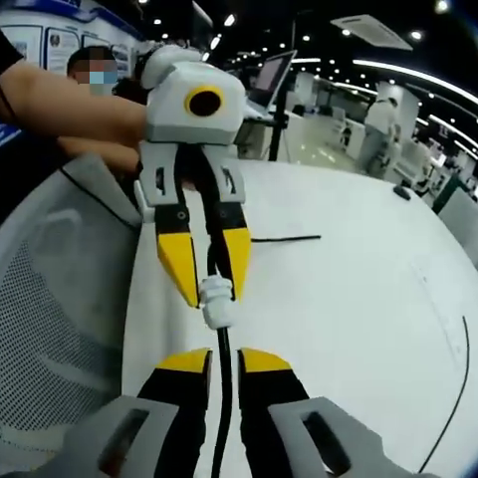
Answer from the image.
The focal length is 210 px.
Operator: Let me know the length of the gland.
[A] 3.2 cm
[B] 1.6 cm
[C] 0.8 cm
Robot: [A] 3.2 cm
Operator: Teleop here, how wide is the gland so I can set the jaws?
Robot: 1.9 cm
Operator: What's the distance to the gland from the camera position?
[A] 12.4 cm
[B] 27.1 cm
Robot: [A] 12.4 cm
